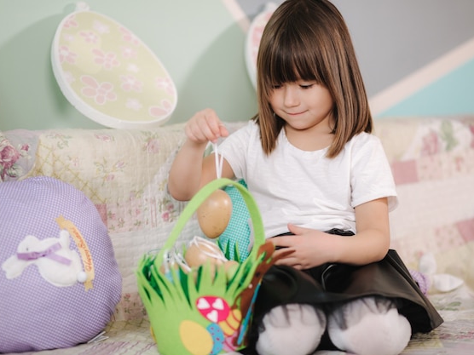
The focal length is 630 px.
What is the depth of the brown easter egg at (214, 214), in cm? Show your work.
Endpoints: (215, 190), (215, 238)
Actual span: about 8.0 cm
Span in pixels = 238 - 190 = 48 px
Depth = focal length * actual span / span in pixels = 630 * 8.0 / 48 = 105.0 cm
